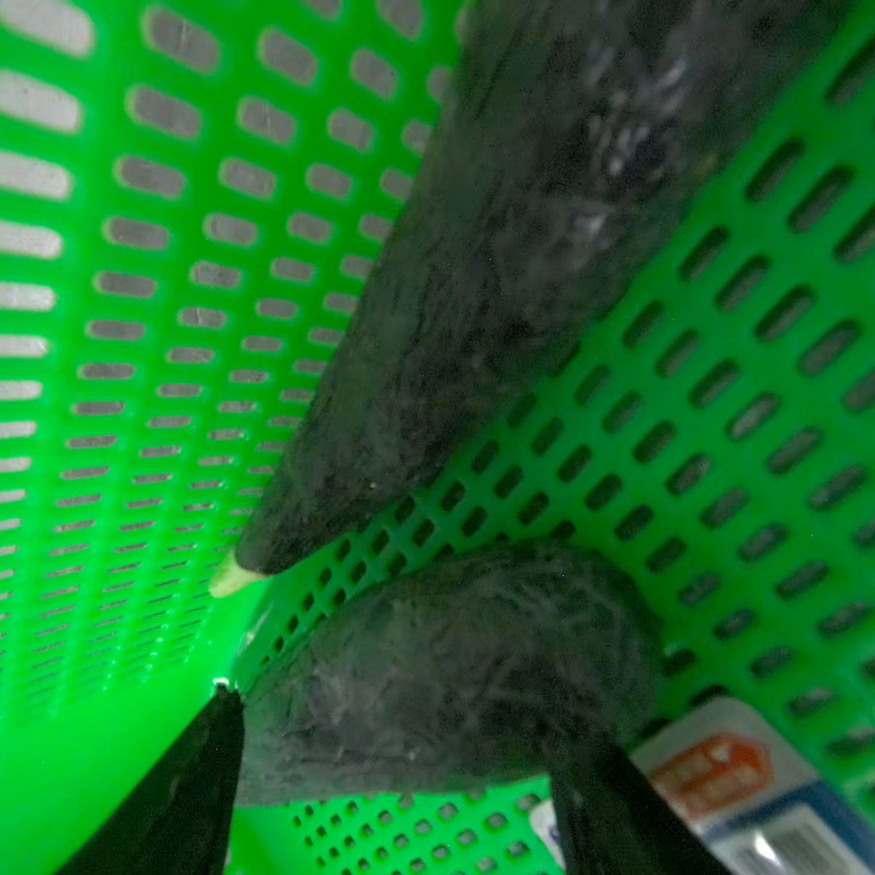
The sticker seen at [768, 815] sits 0.061 m from the gripper's fingertips.
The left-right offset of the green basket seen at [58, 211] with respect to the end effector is 0.045 m left.
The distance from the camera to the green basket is 0.063 m.
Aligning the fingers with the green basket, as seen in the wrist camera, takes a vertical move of 0.084 m up.
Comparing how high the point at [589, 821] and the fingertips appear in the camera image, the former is lower.
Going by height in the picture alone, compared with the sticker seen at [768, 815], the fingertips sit higher.
